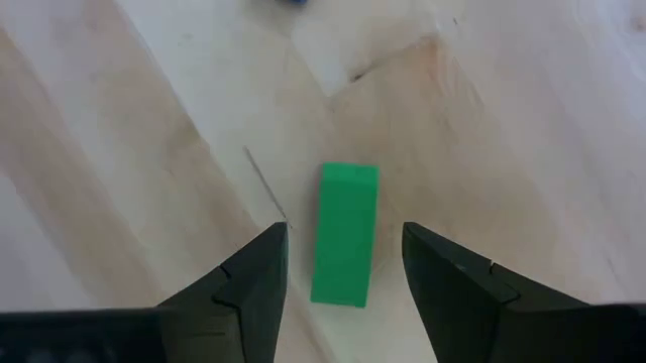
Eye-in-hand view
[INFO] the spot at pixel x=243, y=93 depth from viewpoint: 4.6 inches
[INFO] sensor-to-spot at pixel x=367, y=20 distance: 4.4 inches
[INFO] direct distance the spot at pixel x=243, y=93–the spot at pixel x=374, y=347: 4.0 inches
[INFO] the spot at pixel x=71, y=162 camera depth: 4.9 inches
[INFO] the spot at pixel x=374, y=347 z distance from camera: 4.6 inches
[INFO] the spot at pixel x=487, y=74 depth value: 4.2 inches
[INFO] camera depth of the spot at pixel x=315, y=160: 4.5 inches
